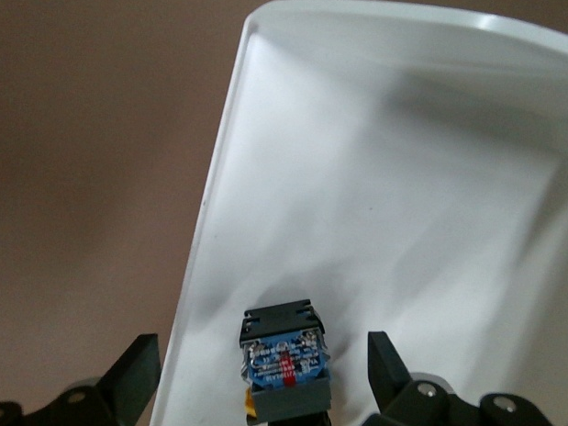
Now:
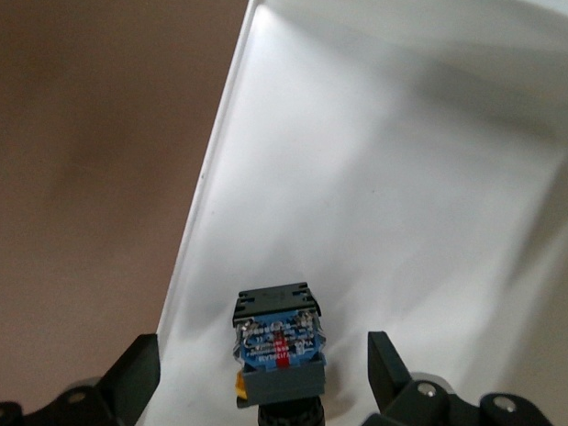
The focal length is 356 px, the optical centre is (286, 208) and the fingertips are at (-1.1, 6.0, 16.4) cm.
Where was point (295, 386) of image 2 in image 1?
[302, 403]
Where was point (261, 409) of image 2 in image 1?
[270, 425]
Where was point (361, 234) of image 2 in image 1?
[359, 246]
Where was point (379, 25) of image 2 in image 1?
[363, 46]
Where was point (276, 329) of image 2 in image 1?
[282, 349]
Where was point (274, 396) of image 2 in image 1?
[283, 413]
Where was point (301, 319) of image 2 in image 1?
[305, 339]
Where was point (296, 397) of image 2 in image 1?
[304, 414]
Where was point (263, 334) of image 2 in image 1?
[269, 354]
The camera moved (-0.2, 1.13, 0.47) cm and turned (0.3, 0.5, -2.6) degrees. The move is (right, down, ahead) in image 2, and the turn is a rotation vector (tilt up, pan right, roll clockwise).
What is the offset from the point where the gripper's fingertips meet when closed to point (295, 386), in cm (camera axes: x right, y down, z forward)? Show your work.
In image 1: (302, 403)
Lens distortion: small
Without the rotation = (302, 403) rotated by (-0.3, -0.5, 2.6) degrees = (290, 406)
Parallax in y = 406 - 386 = 20 px
Pixels from centre = 406 - 208 = 198 px
Depth = (focal length * move down - pixels from centre * move ahead) / parallax = (356 * 1.13 - 198 * 0.47) / 20 = (402.28 - 93.06) / 20 = 309.22 / 20 = 15.5 cm
Right of the camera = (x - centre x) * depth / focal length = (295 - 286) * 15.5 / 356 = 0.4 cm
Down from the camera = (y - centre y) * depth / focal length = (386 - 208) * 15.5 / 356 = 7.8 cm
Offset = (right, down, depth) - fingertips = (0.4, 7.8, 15.5) - (-1.1, 6.0, 16.4) = (1.5, 1.8, -0.9) cm
Is that point where the fingertips would close? maybe
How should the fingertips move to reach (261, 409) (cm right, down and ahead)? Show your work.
In image 1: (270, 425)
Lens distortion: small
Without the rotation = (270, 425) rotated by (-0.3, -0.5, 2.6) degrees = (257, 427)
Parallax in y = 427 - 409 = 18 px
Pixels from centre = 427 - 208 = 219 px
Depth = (focal length * move down - pixels from centre * move ahead) / parallax = (356 * 1.13 - 219 * 0.47) / 18 = (402.28 - 102.93) / 18 = 299.35 / 18 = 16.6 cm
Right of the camera = (x - centre x) * depth / focal length = (261 - 286) * 16.6 / 356 = -1.2 cm
Down from the camera = (y - centre y) * depth / focal length = (409 - 208) * 16.6 / 356 = 9.4 cm
Offset = (right, down, depth) - fingertips = (-1.2, 9.4, 16.6) - (-1.1, 6.0, 16.4) = (-0.1, 3.4, 0.2) cm
Is that point where the fingertips would close? no
